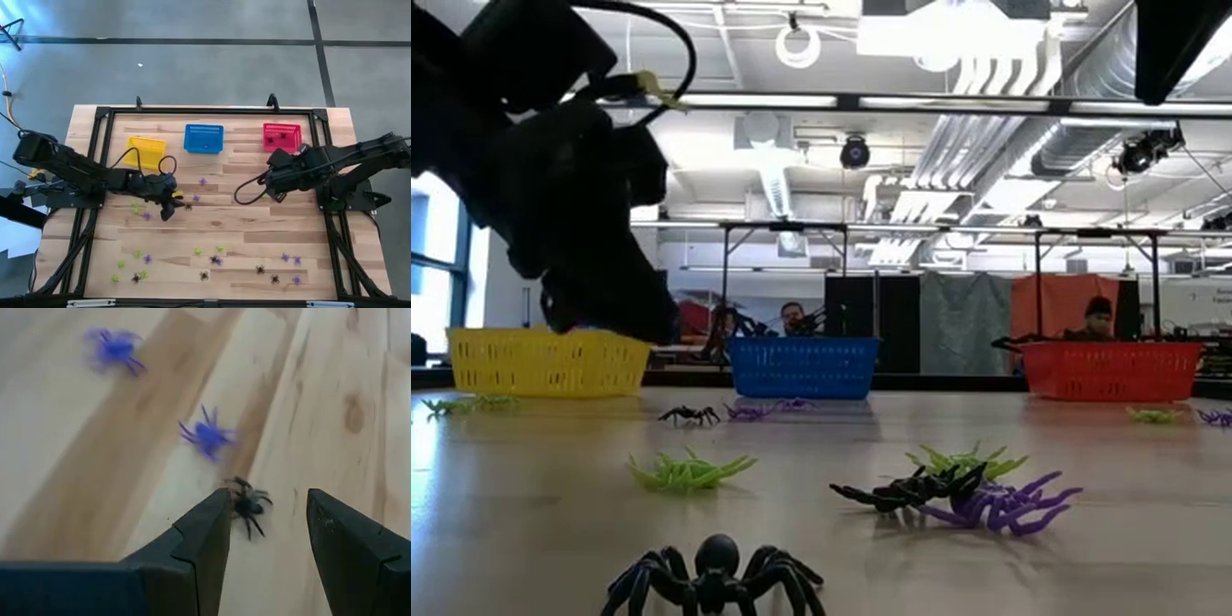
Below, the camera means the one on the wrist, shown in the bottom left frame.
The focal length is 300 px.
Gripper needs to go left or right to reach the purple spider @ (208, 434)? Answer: left
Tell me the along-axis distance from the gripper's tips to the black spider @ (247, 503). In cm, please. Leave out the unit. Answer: 4.9
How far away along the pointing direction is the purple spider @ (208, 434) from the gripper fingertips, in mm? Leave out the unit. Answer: 68
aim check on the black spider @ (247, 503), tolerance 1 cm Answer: No.
